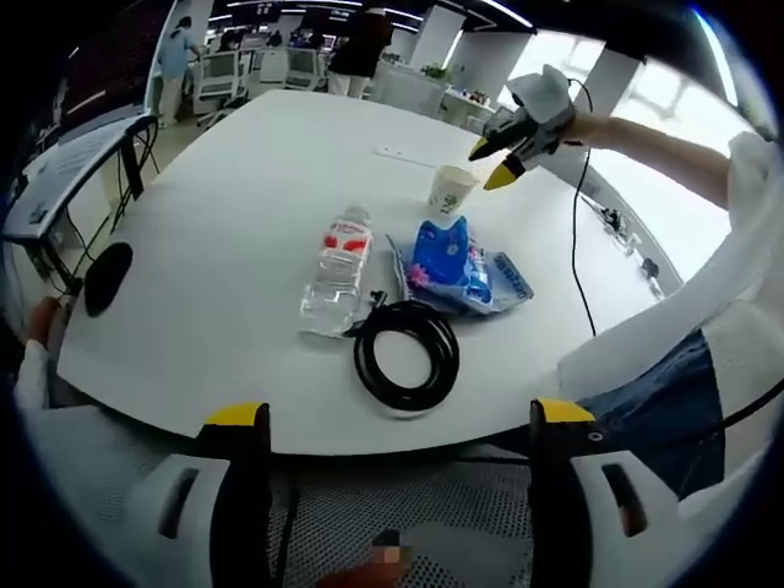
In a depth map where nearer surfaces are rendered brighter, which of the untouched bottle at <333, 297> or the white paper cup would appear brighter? The untouched bottle.
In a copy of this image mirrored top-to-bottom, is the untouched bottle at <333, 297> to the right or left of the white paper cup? Left.
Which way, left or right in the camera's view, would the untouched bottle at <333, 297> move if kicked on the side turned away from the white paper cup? Right.
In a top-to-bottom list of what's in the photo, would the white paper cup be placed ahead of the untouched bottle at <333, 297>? Yes.
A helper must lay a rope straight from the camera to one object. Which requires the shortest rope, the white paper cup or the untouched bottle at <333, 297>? The untouched bottle.
